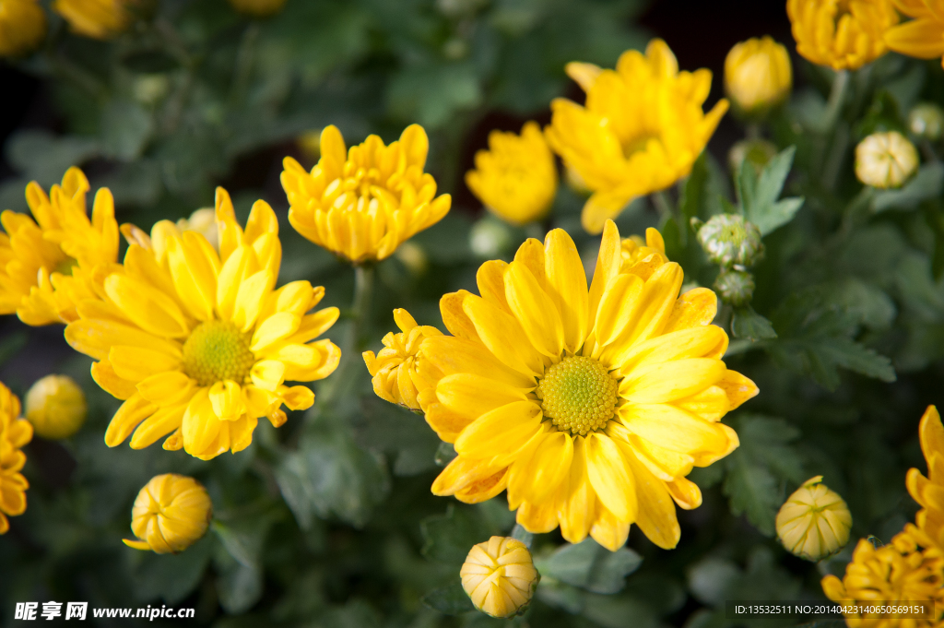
Operator: Edge to edge, how wide is the yellow petal seen at <611, 477> (mm)?
Robot: 6 mm
Operator: Edge to edge, how wide is the green leaf seen at <761, 468> (mm)?
Robot: 21 mm
Operator: Edge to edge, how wide is the small green bud seen at <731, 241> (mm)?
Robot: 9 mm
